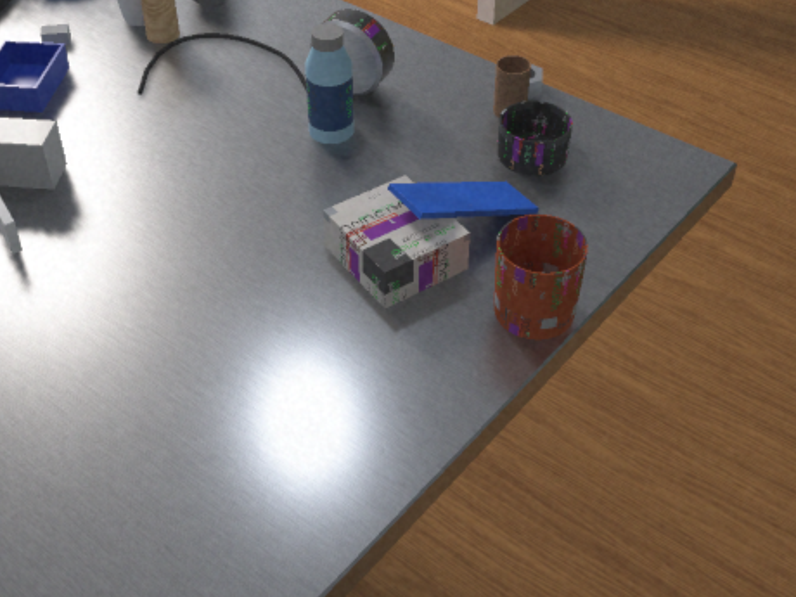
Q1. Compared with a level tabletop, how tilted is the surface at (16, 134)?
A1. 1°

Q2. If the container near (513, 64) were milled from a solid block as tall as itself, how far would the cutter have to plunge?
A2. 49 mm

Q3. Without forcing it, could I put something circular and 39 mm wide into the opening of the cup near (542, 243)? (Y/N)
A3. Y

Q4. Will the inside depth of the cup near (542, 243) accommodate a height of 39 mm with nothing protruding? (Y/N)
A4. Y

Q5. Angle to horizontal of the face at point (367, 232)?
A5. 0°

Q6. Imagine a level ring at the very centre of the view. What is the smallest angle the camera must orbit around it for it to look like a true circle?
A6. 46°

